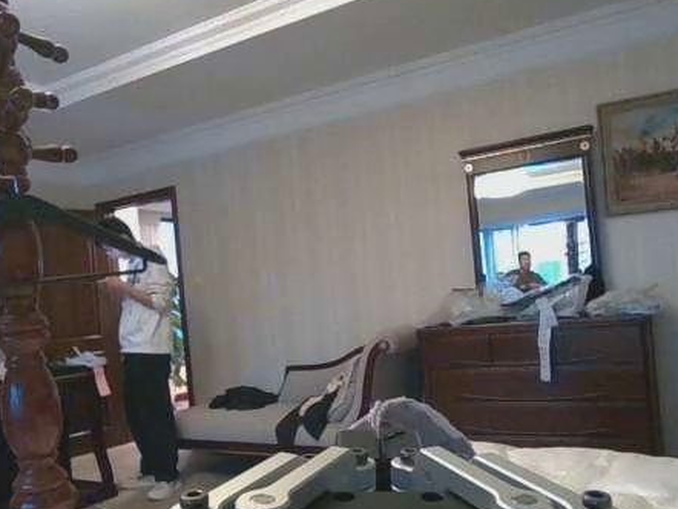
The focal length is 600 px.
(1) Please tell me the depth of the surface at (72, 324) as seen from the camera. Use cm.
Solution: 489.1cm, roughly.
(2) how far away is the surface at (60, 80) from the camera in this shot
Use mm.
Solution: Approximately 3934mm.
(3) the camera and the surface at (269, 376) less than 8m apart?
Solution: Yes
